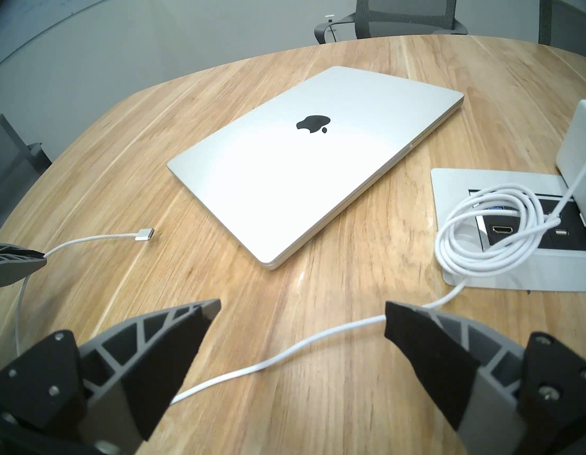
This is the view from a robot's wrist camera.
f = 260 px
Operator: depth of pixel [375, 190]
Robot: about 9.0 in
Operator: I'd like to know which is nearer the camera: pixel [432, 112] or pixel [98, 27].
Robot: pixel [432, 112]
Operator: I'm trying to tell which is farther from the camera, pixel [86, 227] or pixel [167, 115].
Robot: pixel [167, 115]
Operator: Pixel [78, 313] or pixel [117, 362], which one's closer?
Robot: pixel [117, 362]
